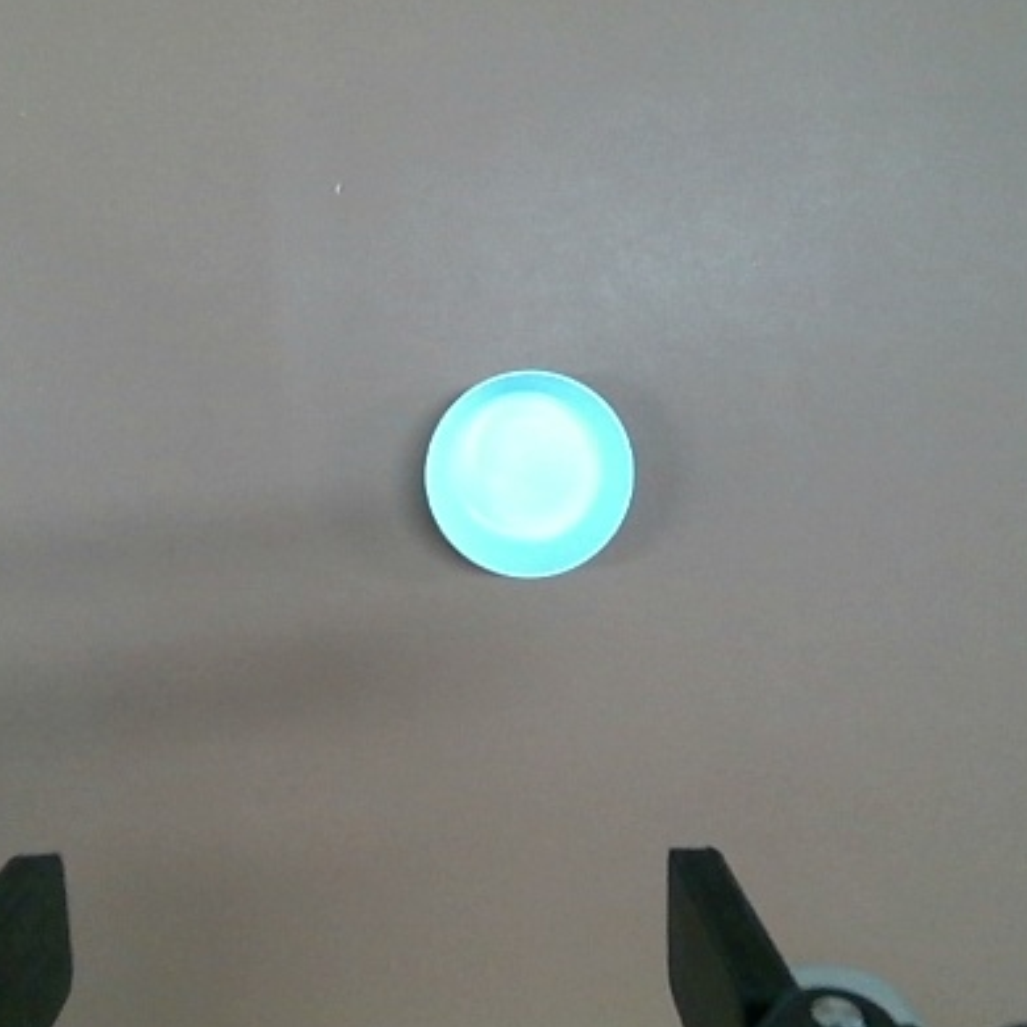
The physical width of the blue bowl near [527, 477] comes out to 0.128 m.
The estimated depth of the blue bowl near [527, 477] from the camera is 0.628 m.
